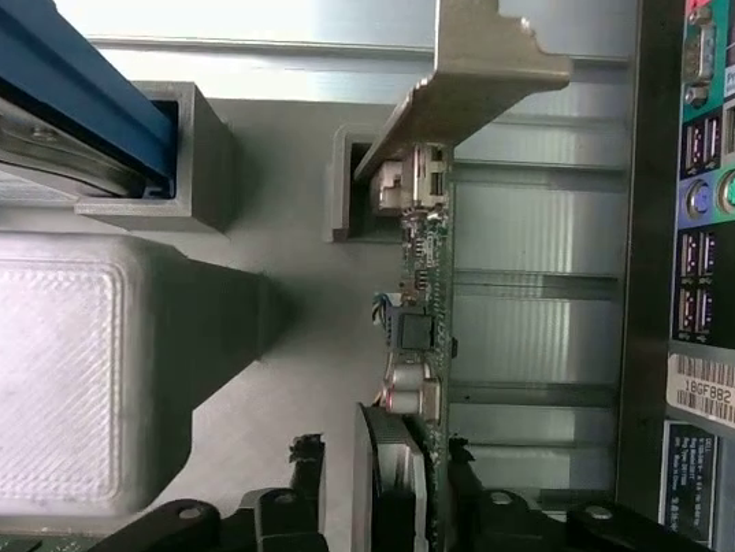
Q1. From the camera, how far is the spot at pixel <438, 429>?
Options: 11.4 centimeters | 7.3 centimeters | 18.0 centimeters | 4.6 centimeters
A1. 11.4 centimeters

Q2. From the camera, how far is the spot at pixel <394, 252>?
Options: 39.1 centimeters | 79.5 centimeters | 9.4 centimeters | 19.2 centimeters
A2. 19.2 centimeters

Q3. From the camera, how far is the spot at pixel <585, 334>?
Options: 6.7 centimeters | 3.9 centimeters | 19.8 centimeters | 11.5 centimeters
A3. 19.8 centimeters

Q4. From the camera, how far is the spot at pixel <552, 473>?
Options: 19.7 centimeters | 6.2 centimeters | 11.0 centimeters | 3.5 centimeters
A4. 19.7 centimeters

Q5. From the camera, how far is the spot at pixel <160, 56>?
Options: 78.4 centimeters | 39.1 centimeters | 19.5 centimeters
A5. 19.5 centimeters

